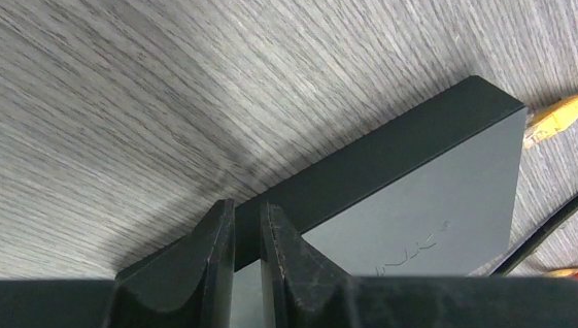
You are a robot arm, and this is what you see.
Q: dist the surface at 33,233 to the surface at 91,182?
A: ~1.0 in
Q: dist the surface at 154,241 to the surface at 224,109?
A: ~2.3 in
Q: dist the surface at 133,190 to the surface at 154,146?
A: ~0.7 in
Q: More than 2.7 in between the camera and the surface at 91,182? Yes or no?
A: Yes
